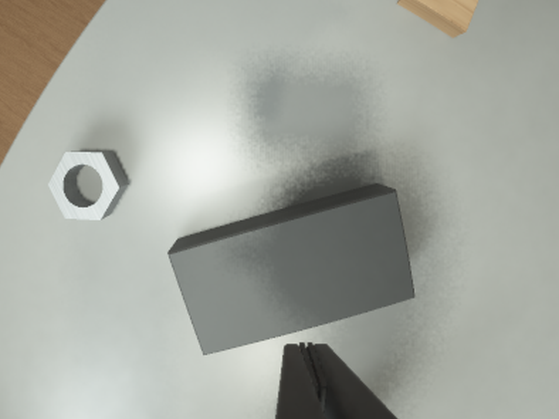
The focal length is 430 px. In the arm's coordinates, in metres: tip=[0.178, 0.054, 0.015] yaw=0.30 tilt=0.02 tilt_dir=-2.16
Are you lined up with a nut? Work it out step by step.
Nut: at (70, 191)
Spot straight below the gripper: (281, 265)
Offset right in the image ≈ -0.124 m
Offset up in the image ≈ 0.036 m
Image right, in the arm's axes = (cos(yaw), sin(yaw)) = (cos(0.30), sin(0.30)) = (0.955, 0.296)
Image up, in the arm's axes = (-sin(yaw), cos(yaw)) = (-0.296, 0.955)
Move = offset right · image right + offset up · image up = -0.124 · (0.955, 0.296) + 0.036 · (-0.296, 0.955) = (-0.129, -0.002) m
Target = tip + move = (0.178, 0.054) + (-0.129, -0.002) = (0.049, 0.052) m
Length of the move = √((-0.129)² + (-0.002)²) = 0.129 m
Lined up (within 0.02 m)? 0.129 ≥ 0.02, so no
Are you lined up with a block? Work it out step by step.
Block: at (294, 267)
Spot straight below the gripper: (281, 265)
Offset right in the image ≈ 0.007 m
Offset up in the image ≈ -0.001 m
Image right, in the arm's axes = (cos(yaw), sin(yaw)) = (cos(0.30), sin(0.30)) = (0.955, 0.296)
Image up, in the arm's axes = (-sin(yaw), cos(yaw)) = (-0.296, 0.955)
Move = offset right · image right + offset up · image up = 0.007 · (0.955, 0.296) + (-0.001) · (-0.296, 0.955) = (0.007, 0.001) m
Target = tip + move = (0.178, 0.054) + (0.007, 0.001) = (0.185, 0.055) m
Length of the move = √(0.007² + 0.001²) = 0.007 m
Lined up (within 0.02 m)? 0.007 < 0.02, so yes
